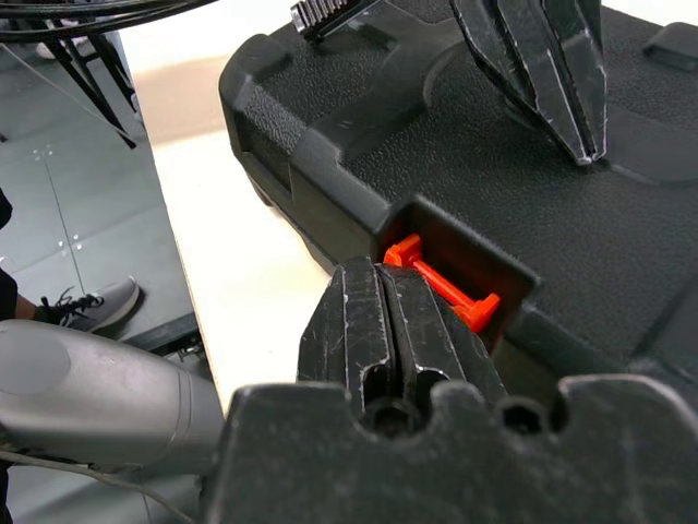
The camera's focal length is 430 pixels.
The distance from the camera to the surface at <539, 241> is 4.1 in.
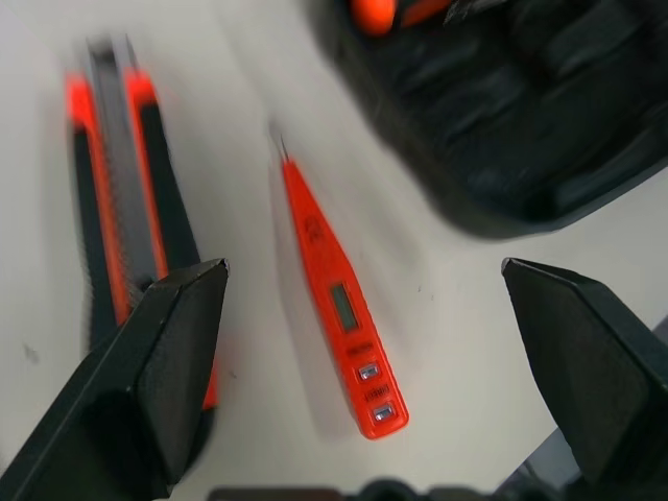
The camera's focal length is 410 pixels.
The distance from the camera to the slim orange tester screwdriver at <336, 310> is 5.6 in.
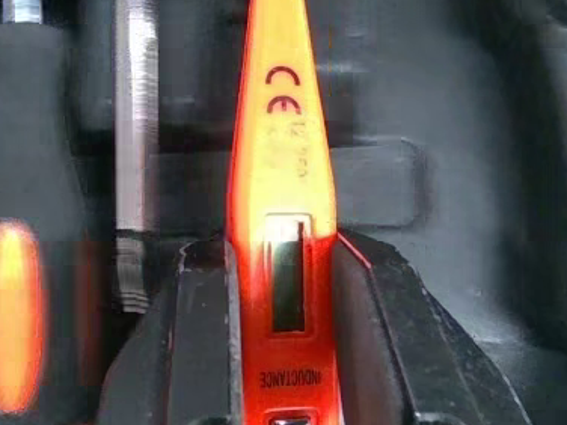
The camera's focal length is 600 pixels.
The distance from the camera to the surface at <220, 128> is 4.6 in.
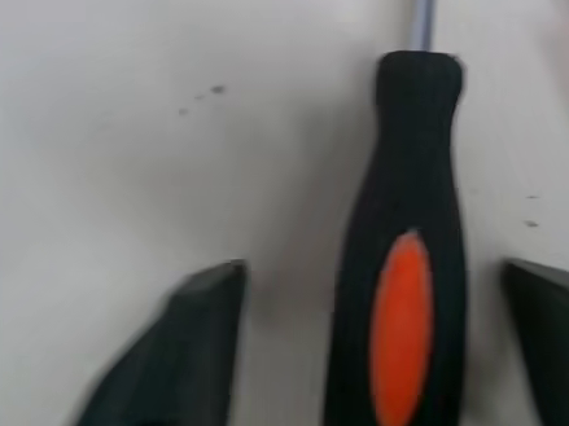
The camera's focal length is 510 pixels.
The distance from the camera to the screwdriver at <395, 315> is 3.2 in.
